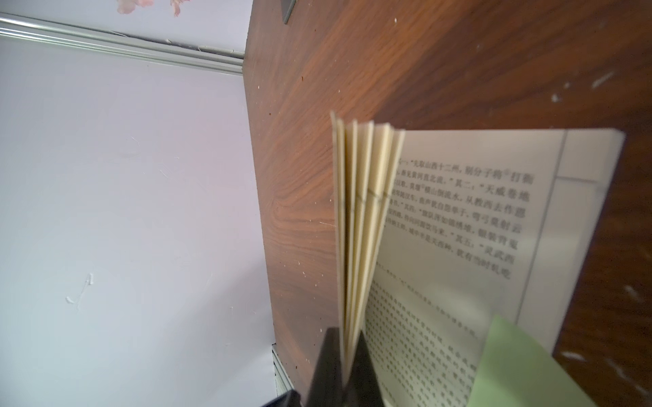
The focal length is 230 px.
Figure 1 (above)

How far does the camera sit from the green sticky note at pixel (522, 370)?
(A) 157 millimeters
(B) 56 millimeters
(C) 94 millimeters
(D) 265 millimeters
(C)
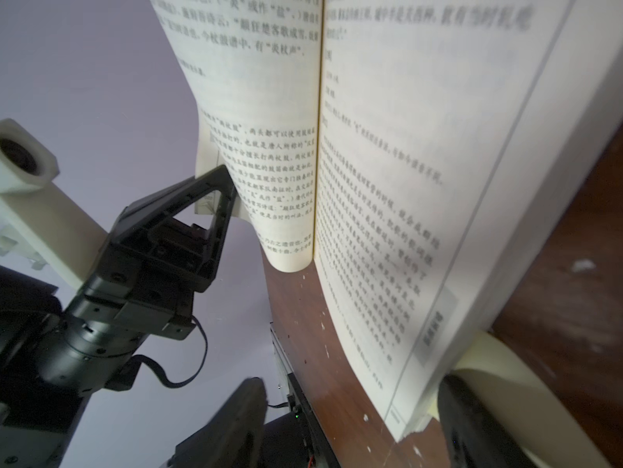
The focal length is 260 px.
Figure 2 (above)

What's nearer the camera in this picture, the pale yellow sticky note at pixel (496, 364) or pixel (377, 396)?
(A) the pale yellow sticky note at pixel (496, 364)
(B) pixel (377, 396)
(A)
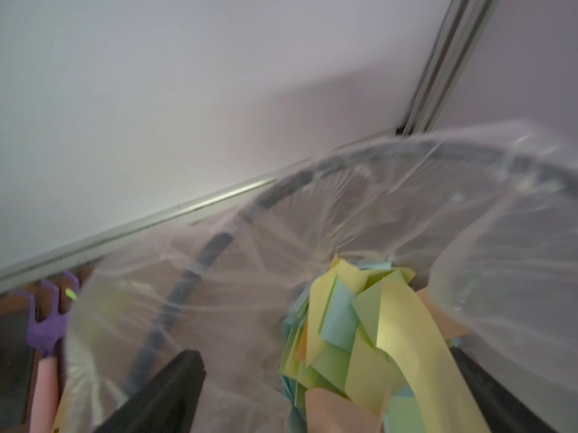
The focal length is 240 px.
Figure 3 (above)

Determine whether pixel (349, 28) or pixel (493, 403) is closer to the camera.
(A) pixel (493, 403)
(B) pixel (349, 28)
(A)
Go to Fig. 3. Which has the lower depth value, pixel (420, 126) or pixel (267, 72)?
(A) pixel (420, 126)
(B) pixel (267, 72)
(B)
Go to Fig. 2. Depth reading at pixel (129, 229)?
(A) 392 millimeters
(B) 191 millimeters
(B)
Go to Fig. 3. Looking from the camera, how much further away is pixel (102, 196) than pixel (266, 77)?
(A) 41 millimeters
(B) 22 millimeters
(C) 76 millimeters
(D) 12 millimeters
(C)
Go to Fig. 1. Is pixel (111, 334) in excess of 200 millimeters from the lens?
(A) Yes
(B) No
(A)
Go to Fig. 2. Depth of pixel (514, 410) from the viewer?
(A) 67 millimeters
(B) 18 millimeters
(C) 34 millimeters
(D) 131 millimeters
(A)
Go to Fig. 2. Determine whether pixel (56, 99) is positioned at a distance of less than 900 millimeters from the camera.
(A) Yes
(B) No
(A)
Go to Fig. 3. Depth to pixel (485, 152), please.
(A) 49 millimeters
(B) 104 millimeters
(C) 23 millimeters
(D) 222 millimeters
(B)
